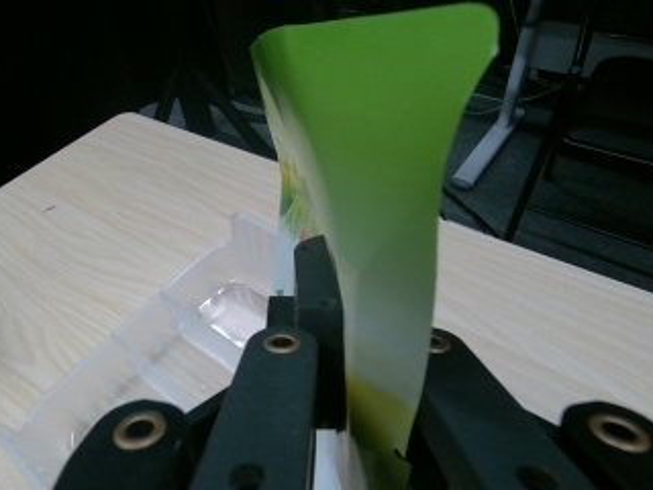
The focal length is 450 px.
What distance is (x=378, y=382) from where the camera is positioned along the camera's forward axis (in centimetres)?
6.7

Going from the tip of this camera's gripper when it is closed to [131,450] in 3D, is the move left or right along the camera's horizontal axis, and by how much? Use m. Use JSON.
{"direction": "left", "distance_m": 0.024}

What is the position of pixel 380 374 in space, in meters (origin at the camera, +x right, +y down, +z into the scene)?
(0.008, 0.019, 0.066)

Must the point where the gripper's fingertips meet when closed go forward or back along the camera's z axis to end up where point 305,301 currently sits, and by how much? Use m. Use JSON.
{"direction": "back", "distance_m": 0.028}

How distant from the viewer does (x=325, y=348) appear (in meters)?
0.084

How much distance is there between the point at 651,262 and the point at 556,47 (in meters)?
0.686

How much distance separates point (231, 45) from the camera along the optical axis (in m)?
1.685

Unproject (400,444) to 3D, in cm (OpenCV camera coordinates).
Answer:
(1.1, 3.0, 6.7)

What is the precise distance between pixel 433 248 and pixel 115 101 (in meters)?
1.597

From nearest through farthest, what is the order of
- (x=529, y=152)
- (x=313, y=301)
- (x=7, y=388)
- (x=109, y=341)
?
1. (x=313, y=301)
2. (x=109, y=341)
3. (x=7, y=388)
4. (x=529, y=152)

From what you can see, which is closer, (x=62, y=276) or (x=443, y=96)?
(x=443, y=96)

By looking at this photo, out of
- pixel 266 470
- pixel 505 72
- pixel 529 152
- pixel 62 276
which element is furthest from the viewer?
pixel 505 72

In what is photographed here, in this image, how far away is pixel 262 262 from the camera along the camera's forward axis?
1.364 ft

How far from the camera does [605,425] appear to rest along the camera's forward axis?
6.2 cm

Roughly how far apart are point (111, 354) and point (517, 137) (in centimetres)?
160.7

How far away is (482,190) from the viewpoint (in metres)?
1.450

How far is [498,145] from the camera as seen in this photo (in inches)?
61.26

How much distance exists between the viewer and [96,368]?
34.7 cm

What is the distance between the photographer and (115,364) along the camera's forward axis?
360mm

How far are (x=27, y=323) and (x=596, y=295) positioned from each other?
550 millimetres

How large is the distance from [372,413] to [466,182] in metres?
1.456

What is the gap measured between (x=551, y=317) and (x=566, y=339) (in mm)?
23

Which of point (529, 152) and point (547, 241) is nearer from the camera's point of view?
point (547, 241)

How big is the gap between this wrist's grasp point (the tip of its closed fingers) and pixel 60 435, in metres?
0.343

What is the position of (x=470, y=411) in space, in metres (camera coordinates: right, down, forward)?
(0.019, 0.023, 0.062)

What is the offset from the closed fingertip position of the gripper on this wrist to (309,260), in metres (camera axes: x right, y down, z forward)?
(-0.004, -0.003, -0.015)

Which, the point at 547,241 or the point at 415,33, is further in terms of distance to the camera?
the point at 547,241
